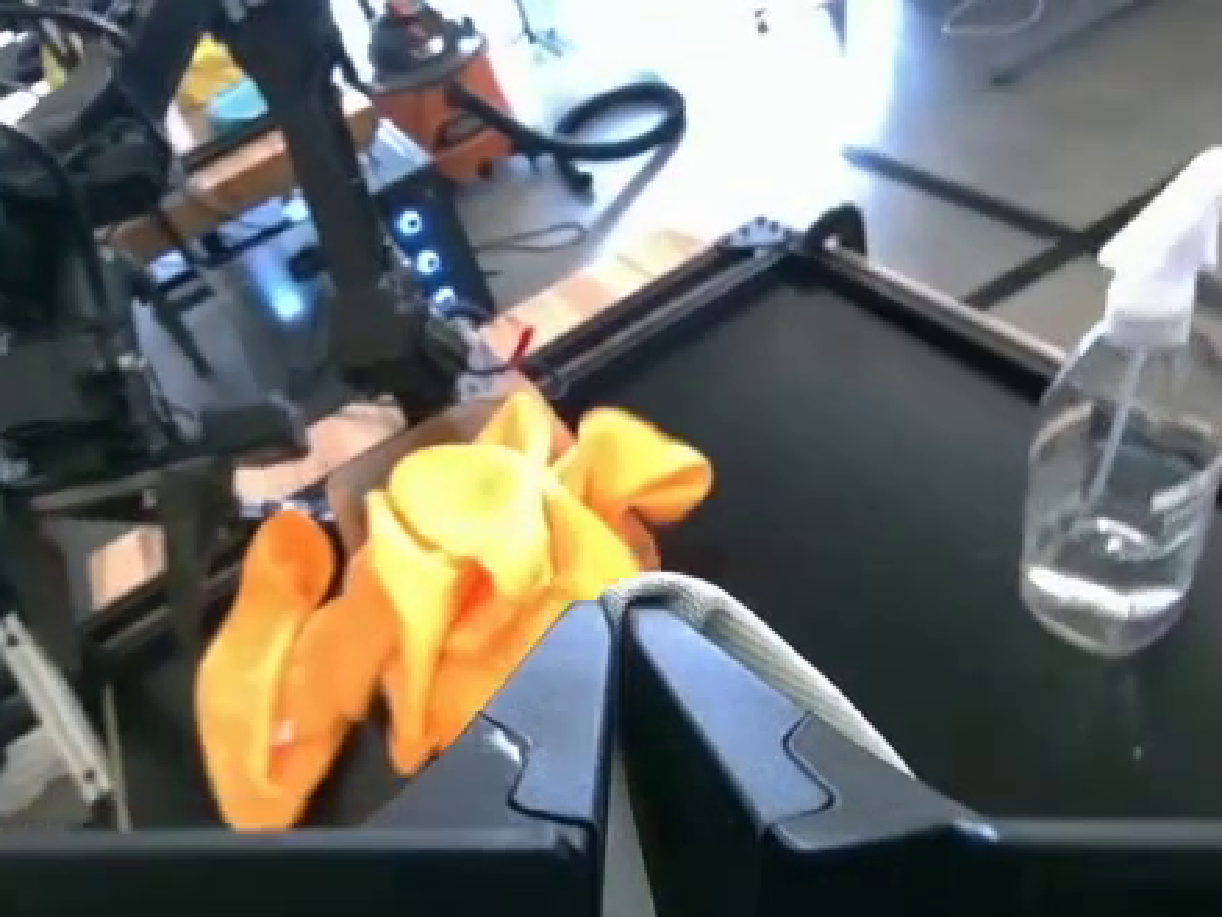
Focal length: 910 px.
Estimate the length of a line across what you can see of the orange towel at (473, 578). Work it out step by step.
Actual span ≈ 40.8 cm
Edge pixels: (200, 718), (704, 460)
Span in pixels = √((704 - 200)² + (718 - 460)²) = 566 px
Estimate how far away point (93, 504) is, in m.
0.415
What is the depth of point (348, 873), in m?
0.034
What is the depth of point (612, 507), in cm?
60.6
